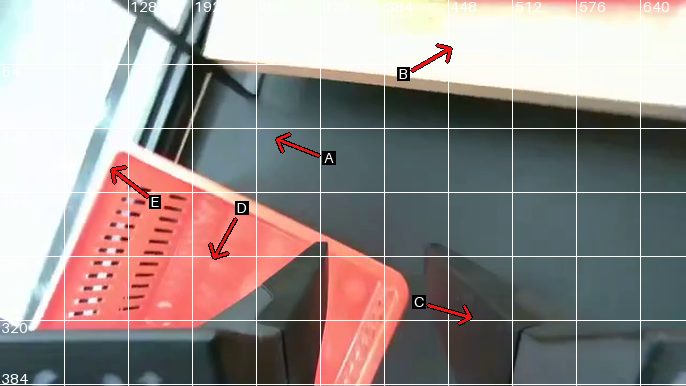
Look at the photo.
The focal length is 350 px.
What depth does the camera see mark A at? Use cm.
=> 20.3 centimetres
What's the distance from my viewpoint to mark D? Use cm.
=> 20.4 centimetres
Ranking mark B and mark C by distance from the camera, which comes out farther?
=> mark B
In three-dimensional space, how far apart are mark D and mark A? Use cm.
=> 7.8 centimetres
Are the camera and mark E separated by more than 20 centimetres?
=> no
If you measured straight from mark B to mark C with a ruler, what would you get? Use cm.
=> 11.4 centimetres
